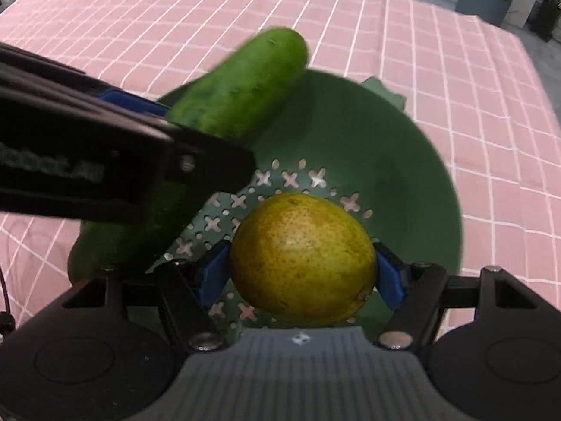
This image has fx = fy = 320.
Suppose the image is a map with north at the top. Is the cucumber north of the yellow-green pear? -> yes
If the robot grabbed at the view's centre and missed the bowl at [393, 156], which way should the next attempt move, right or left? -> right
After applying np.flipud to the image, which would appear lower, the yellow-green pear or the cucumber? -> the cucumber
